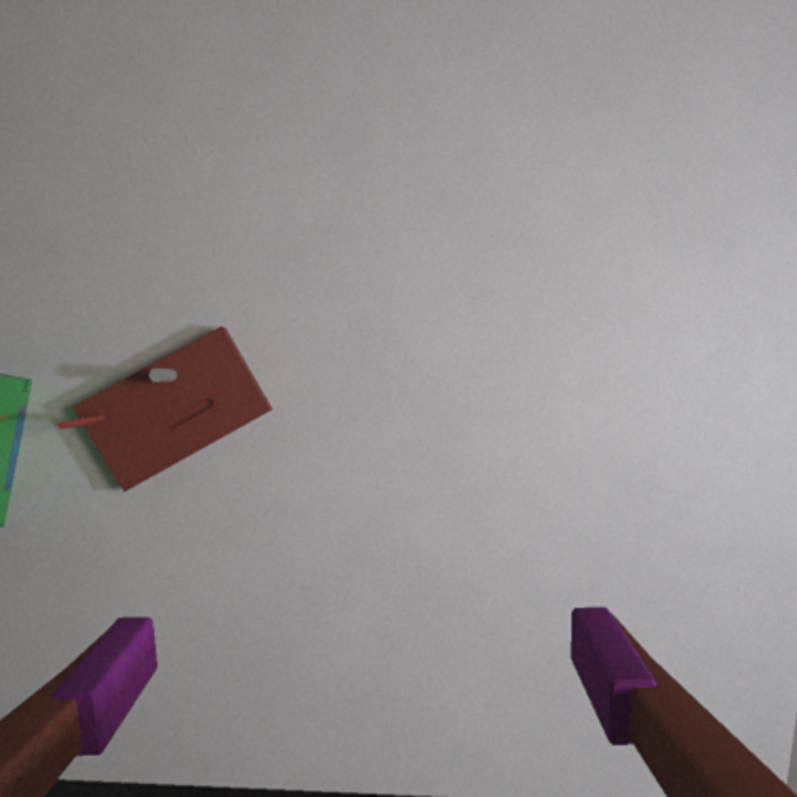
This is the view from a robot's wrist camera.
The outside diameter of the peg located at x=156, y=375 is 0.9 centimeters.
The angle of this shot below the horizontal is 83 degrees.
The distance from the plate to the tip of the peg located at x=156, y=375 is 3.4 centimeters.
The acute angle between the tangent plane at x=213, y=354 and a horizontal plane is 0 degrees.
